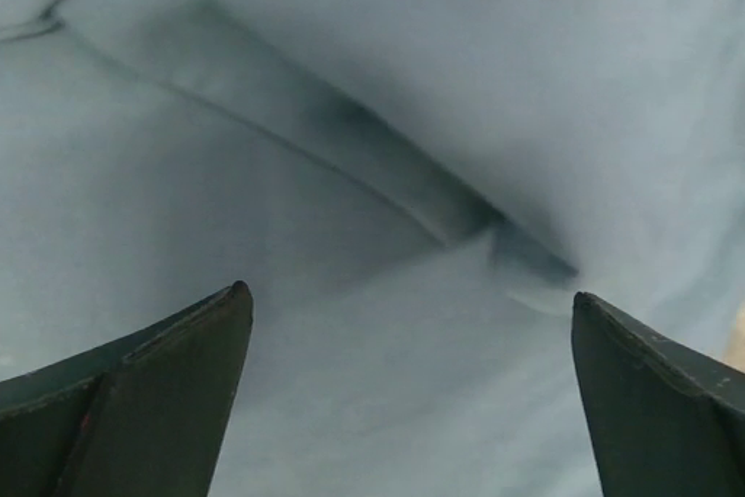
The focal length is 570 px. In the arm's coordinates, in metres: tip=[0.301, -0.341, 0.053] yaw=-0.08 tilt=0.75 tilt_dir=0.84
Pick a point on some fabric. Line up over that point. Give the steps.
Fabric: pixel (426, 111)
Where the gripper would land: (357, 260)
Error right in the picture ≈ 0.022 m
Error up in the picture ≈ 0.046 m
Picture right, in the arm's axes = (cos(yaw), sin(yaw)) = (cos(-0.08), sin(-0.08)) = (0.997, -0.080)
Picture up, in the arm's axes = (-sin(yaw), cos(yaw)) = (0.080, 0.997)
Move = error right * picture right + error up * picture up = 0.022 * (0.997, -0.080) + 0.046 * (0.080, 0.997) = (0.026, 0.044) m
Target = tip + move = (0.301, -0.341) + (0.026, 0.044) = (0.327, -0.297) m
Distance to move = sqrt(0.026^2 + 0.044^2) = 0.051 m
Lined up before moving (within 0.02 m)? 0.051 >= 0.02, so no
